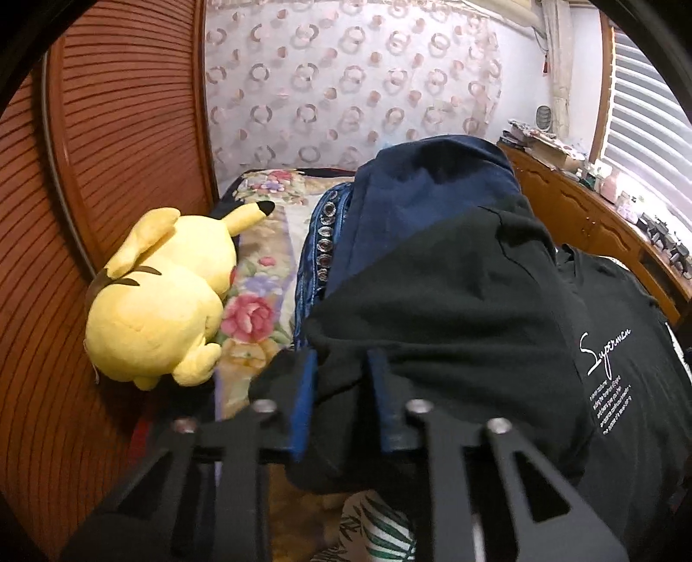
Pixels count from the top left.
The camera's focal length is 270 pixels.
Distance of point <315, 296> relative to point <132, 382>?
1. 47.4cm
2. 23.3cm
1. 47.4cm
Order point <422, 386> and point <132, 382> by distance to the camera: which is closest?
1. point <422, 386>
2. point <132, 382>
1. point <422, 386>
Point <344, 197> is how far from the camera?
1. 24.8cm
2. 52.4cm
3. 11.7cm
1. 24.8cm
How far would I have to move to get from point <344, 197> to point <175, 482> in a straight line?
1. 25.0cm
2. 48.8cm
1. 25.0cm
